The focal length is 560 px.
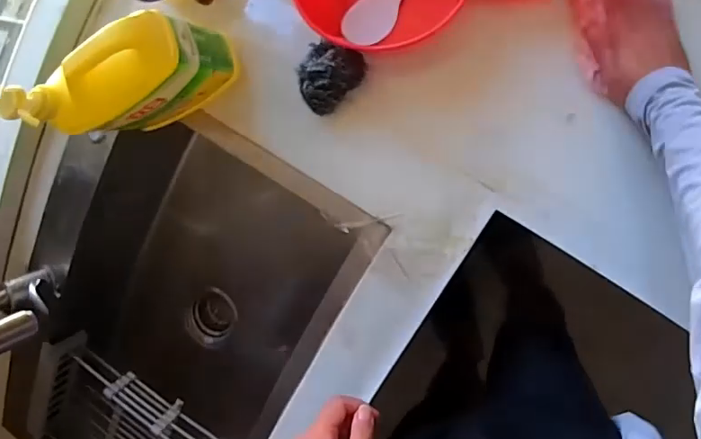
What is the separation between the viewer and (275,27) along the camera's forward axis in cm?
64.5

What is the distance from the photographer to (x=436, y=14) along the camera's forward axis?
575mm

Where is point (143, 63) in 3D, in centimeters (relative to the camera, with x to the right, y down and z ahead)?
(-18.3, -13.6, 44.7)

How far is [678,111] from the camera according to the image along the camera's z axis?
1.471 ft

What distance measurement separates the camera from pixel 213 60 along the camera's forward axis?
0.539m

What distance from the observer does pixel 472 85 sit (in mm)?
590

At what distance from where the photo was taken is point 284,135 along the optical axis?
63.7cm

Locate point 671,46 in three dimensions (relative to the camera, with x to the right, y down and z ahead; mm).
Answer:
(322, -192, 488)

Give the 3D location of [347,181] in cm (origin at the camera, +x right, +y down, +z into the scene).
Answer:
(-0.4, -4.2, 62.9)

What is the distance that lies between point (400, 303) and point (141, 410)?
1.488 ft

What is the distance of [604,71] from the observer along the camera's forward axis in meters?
0.521

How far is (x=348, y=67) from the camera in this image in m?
0.542

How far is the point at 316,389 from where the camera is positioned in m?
0.656
